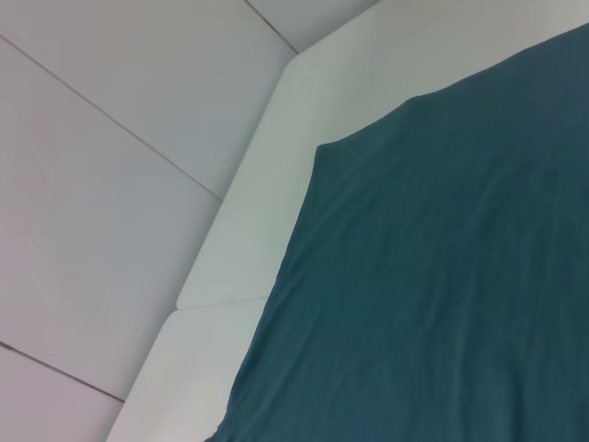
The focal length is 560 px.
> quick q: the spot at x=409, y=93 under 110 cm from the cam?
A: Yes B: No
A
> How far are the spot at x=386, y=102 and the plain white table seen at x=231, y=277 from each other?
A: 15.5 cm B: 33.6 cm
B
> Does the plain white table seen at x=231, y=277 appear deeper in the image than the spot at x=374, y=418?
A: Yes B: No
A
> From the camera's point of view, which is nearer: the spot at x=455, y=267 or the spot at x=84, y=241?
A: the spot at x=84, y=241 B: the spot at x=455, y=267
B
